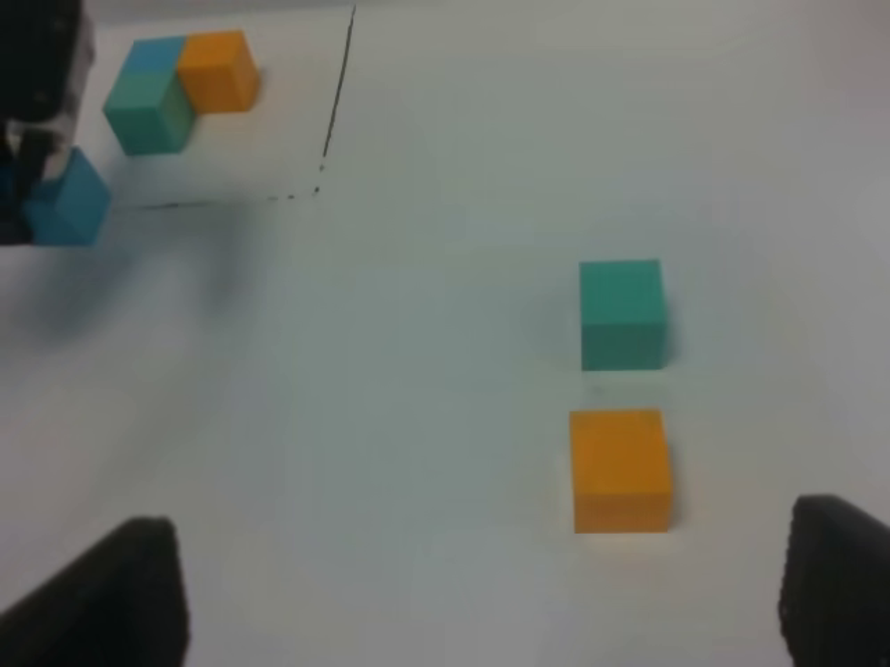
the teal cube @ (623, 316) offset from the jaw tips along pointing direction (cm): 26.3
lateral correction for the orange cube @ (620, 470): right
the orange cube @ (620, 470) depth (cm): 34.8
